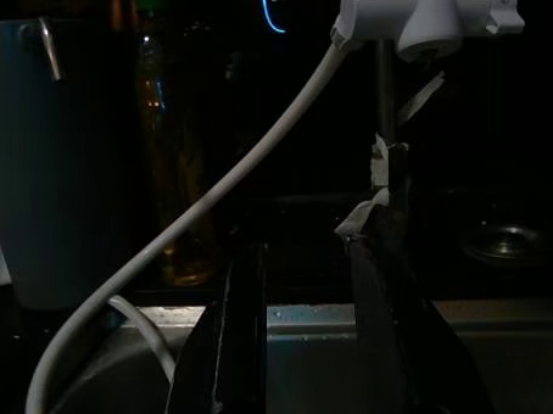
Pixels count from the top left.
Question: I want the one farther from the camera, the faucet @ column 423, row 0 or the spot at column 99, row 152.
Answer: The spot at column 99, row 152

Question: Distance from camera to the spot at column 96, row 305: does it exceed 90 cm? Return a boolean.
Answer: False

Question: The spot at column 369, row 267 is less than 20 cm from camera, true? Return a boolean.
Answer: True

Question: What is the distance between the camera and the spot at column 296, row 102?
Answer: 33.9 cm

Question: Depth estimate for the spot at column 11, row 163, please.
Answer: 38.5 cm

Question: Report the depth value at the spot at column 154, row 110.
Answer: 41.2 cm

